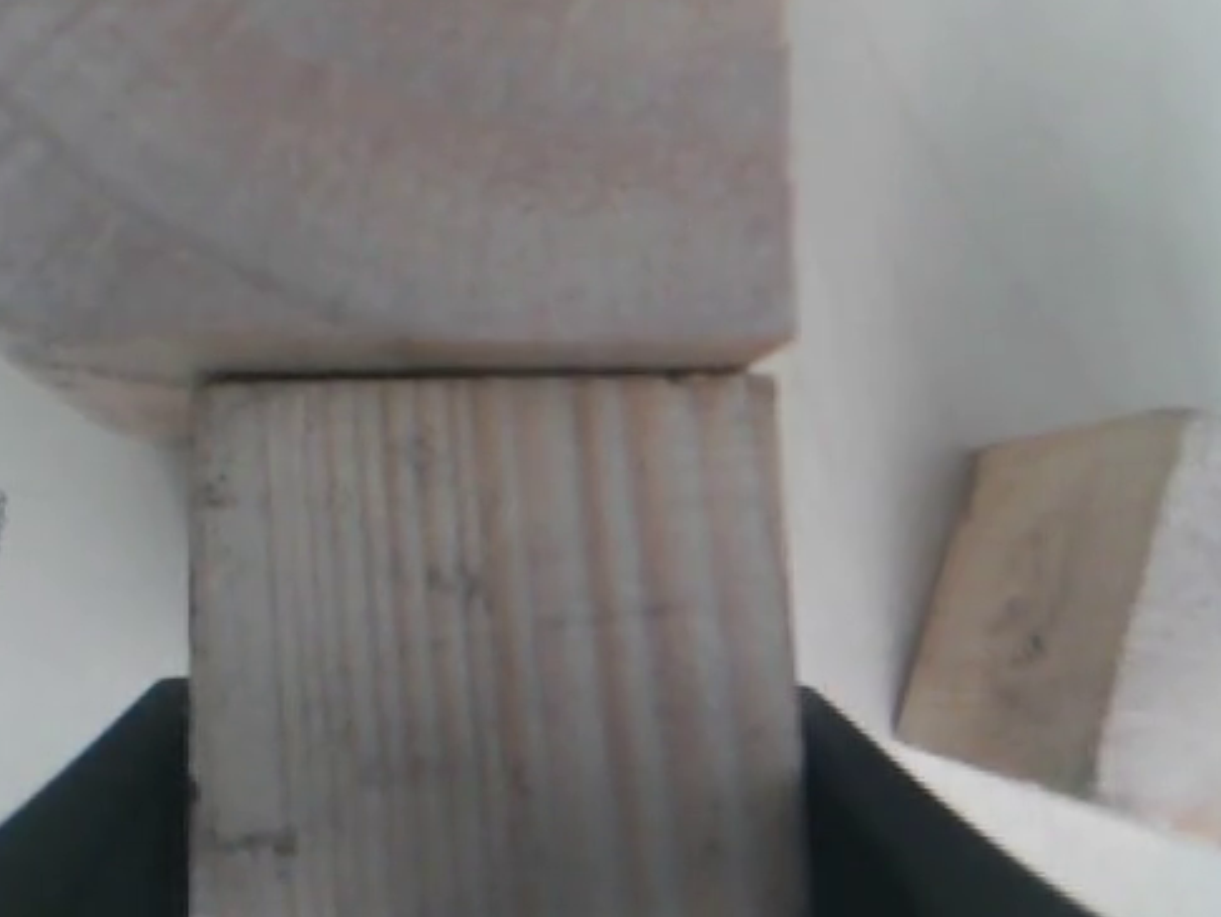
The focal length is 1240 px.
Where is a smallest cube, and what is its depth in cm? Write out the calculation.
Pixel: (1121, 631)
Opposite edges: (1085, 800), (1204, 413)
Apparent span = sqrt((1204 - 1085)^2 + (800 - 413)^2) = 405 px
Actual span: about 3.7 cm
Distance = focal length * actual span / apparent span = 1240 * 3.7 / 405 = 11.3 cm
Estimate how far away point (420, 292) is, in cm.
8.3
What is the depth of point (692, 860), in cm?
9.0
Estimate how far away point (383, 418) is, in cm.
9.1
